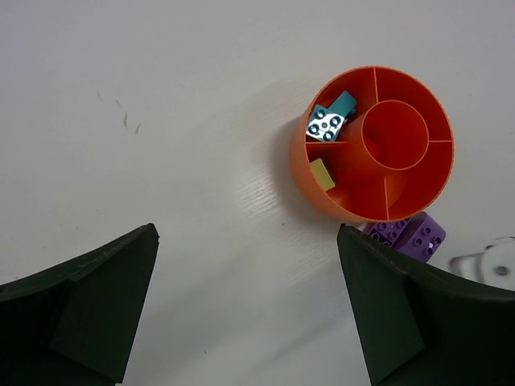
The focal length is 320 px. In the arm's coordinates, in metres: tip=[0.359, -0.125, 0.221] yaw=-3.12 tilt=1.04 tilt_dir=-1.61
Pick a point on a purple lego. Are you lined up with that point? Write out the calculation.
Purple lego: at (422, 236)
Where the gripper would land, going straight down: (235, 240)
Error right in the image ≈ 0.206 m
Error up in the image ≈ 0.002 m
Image right, in the arm's axes = (cos(yaw), sin(yaw)) = (cos(-3.12), sin(-3.12)) = (-1.000, -0.022)
Image up, in the arm's axes = (-sin(yaw), cos(yaw)) = (0.022, -1.000)
Move = error right × image right + error up × image up = 0.206 × (-1.000, -0.022) + 0.002 × (0.022, -1.000) = (-0.206, -0.007) m
New position = tip + move = (0.359, -0.125) + (-0.206, -0.007) = (0.153, -0.132) m
Distance to move = √((-0.206)² + (-0.007)²) = 0.206 m
Lined up (within 0.02 m)? 0.206 ≥ 0.02, so no
